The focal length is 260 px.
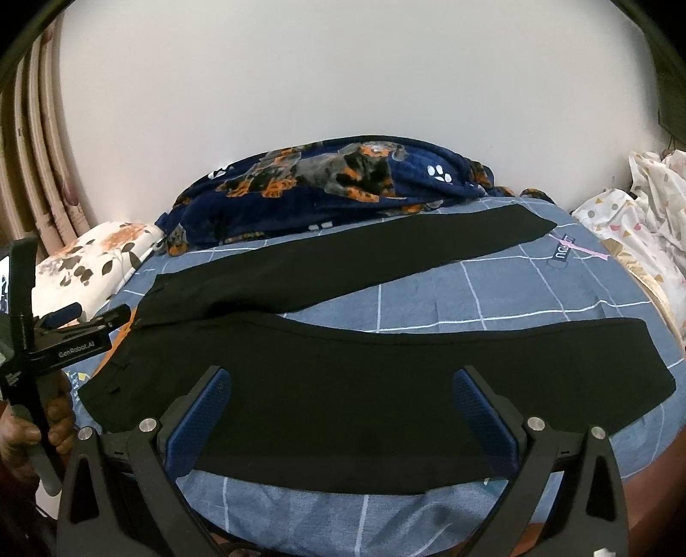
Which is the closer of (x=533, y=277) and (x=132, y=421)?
(x=132, y=421)

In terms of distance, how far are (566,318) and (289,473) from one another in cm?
35.2

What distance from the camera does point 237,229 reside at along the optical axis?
549mm

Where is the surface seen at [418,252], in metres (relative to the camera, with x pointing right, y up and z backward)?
(0.121, 0.063, -0.405)

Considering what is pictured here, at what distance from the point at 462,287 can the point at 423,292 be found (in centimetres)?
5.6

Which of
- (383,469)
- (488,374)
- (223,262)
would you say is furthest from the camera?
(223,262)

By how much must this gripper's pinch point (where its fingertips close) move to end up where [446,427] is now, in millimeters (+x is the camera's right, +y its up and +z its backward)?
(88, -78, -62)

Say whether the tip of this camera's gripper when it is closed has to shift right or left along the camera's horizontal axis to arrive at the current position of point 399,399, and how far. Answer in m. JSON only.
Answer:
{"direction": "right", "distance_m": 0.052}

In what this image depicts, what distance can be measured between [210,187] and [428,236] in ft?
1.841

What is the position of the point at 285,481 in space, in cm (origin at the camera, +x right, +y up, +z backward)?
(-4.6, -15.6, -17.4)

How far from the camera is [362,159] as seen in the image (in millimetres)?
496

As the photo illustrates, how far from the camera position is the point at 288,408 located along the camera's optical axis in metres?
0.235

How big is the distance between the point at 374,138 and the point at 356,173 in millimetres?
152

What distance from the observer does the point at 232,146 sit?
61.7 centimetres

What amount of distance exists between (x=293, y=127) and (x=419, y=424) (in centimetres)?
69.0

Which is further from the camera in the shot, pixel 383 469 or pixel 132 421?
pixel 132 421

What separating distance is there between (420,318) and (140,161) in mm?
967

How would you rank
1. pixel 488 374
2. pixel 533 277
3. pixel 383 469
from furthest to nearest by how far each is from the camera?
pixel 533 277 > pixel 488 374 > pixel 383 469

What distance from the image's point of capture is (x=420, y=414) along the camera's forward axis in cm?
20.7

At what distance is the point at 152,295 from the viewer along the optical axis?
0.424 metres

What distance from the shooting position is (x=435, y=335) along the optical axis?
0.278 meters

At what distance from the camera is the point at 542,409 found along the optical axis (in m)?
0.175

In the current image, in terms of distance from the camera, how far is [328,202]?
0.508 m

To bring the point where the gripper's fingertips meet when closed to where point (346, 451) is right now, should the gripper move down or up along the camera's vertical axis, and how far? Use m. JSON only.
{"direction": "down", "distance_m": 0.095}

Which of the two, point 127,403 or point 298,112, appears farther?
point 298,112

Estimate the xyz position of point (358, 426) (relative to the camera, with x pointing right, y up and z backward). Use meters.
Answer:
(0.015, -0.117, -0.210)

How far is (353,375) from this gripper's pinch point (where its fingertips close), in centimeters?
13.6
